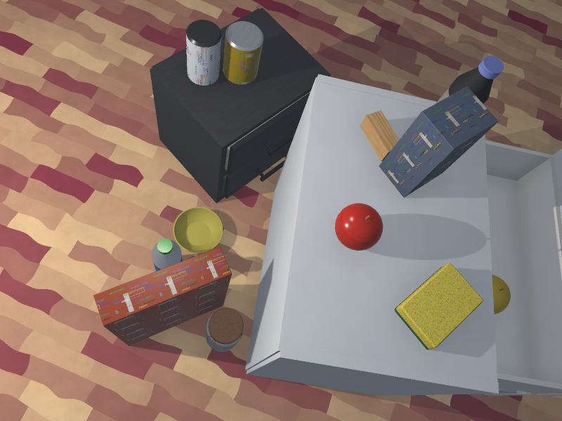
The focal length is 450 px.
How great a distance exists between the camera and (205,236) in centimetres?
110.7

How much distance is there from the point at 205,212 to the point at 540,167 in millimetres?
736

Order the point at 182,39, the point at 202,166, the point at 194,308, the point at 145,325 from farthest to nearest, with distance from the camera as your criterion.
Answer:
the point at 182,39
the point at 202,166
the point at 194,308
the point at 145,325

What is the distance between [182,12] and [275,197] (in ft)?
2.220

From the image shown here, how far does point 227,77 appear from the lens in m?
0.951

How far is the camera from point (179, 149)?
1.114 m

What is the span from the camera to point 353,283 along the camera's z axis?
0.656m

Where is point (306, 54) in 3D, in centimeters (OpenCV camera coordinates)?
(5.8, -35.4, 102.4)

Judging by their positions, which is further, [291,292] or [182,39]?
[182,39]

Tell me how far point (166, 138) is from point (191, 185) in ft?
0.435

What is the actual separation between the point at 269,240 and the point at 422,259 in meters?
0.438

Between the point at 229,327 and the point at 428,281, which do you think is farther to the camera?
the point at 229,327

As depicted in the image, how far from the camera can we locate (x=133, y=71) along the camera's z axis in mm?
1258

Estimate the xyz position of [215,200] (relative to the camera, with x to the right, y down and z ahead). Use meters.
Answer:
(-0.166, -0.026, 1.140)

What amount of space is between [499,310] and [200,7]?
118.1cm

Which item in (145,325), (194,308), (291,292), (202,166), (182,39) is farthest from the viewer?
(182,39)

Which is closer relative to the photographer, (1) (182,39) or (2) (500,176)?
(2) (500,176)

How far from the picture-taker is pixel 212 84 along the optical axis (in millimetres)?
950

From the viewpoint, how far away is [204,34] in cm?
84.2

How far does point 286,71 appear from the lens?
0.996 metres

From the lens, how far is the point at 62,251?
1039 millimetres

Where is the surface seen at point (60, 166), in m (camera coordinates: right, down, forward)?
(-0.546, -0.108, 1.116)

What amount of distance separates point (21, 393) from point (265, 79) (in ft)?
2.706
